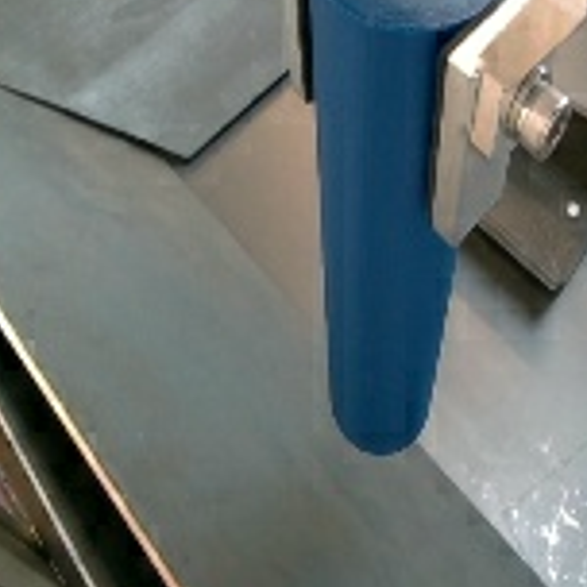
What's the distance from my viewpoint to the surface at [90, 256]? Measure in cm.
approximately 35.6 centimeters

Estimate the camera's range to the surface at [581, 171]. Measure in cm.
approximately 45.2 centimeters

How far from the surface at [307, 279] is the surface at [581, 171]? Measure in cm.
approximately 22.6 centimeters

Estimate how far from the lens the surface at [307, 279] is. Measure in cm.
approximately 46.2 centimeters

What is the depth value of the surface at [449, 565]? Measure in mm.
approximately 319 millimeters

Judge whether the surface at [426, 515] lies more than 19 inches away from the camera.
nope

